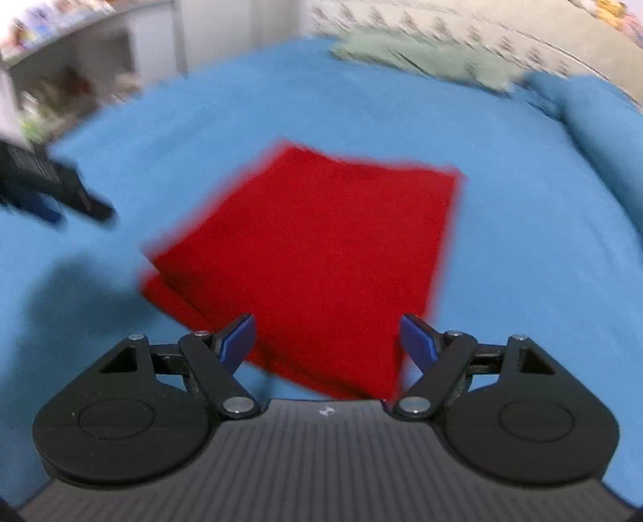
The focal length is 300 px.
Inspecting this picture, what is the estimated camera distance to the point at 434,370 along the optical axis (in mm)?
74

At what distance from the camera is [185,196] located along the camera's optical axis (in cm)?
30.9

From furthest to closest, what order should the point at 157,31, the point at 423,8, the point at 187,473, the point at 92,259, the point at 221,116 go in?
the point at 423,8 > the point at 157,31 > the point at 221,116 > the point at 92,259 > the point at 187,473

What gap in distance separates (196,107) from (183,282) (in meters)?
0.46

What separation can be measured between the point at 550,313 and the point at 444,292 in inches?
4.58

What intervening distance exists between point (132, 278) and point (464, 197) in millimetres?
374

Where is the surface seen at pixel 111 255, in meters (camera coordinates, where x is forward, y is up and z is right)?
(0.239, 0.005, -0.212)

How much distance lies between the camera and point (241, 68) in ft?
2.46

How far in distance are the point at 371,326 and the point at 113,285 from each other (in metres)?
0.22

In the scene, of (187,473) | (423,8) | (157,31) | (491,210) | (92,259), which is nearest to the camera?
(187,473)

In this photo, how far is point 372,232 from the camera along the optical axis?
27.2 cm

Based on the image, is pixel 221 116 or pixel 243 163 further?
pixel 221 116

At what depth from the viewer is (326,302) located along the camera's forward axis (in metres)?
0.21

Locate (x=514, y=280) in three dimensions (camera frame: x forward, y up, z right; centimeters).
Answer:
(25.4, -1.9, 17.8)

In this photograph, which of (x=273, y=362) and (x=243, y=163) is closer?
(x=273, y=362)

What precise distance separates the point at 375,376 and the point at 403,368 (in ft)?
0.06

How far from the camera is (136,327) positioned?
193 millimetres

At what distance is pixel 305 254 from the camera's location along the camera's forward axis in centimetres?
24.0

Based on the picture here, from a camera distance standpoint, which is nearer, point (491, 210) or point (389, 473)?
point (389, 473)

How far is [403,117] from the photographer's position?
0.55 metres

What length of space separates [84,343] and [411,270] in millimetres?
275

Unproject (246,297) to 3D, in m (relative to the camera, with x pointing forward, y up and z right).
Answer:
(0.212, -0.026, -0.060)

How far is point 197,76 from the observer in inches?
26.31
